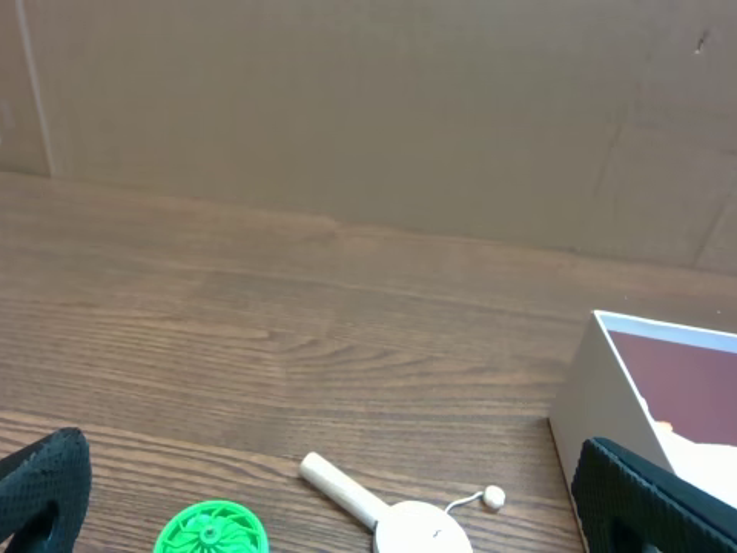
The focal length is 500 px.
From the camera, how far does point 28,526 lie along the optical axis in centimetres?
7.5

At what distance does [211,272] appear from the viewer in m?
0.471

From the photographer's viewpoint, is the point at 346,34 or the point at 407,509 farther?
the point at 346,34

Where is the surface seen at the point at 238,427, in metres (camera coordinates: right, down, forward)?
(-0.083, 0.096, 0.312)

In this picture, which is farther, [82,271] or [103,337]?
[82,271]

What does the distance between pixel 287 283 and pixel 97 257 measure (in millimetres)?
186

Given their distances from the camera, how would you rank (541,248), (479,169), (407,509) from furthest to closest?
(541,248) → (479,169) → (407,509)

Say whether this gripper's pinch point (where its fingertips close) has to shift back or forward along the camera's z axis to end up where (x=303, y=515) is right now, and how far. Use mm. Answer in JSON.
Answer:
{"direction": "forward", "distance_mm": 172}

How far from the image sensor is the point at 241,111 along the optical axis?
1.843 ft

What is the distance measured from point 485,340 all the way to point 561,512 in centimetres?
16.5

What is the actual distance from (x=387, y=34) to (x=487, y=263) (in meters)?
0.266

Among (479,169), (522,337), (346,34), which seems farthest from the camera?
(479,169)

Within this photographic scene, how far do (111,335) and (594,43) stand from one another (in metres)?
0.529

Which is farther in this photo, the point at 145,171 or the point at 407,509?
the point at 145,171

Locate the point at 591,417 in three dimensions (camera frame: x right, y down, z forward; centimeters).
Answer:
(12.9, 8.2, 29.7)

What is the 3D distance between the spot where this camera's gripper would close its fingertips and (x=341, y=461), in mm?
221

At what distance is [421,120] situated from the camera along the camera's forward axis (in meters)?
0.559

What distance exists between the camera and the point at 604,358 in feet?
0.966

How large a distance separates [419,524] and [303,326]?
19.7cm

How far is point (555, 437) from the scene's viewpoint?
347 millimetres

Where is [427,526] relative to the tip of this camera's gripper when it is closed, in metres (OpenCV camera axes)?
(0.038, 0.096, 0.167)

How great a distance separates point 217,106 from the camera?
0.560 metres

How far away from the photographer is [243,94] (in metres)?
0.552

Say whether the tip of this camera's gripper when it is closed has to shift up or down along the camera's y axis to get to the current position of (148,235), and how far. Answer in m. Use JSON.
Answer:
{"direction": "up", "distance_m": 0.077}

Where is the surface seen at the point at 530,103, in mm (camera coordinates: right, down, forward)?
(173, -185, 545)

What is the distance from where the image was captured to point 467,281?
527mm

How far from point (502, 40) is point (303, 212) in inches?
11.43
